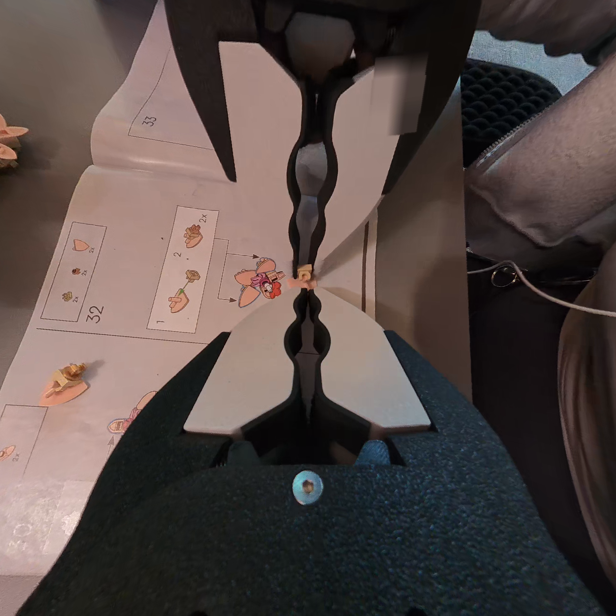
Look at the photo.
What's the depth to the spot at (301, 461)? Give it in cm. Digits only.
12.5
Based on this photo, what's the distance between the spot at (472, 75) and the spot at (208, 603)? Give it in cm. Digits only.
41.5
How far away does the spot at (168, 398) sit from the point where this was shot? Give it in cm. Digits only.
7.2
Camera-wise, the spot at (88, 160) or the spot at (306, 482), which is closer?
spot at (306, 482)
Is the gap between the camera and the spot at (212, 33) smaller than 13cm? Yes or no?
yes
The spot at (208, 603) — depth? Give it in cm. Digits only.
3.8
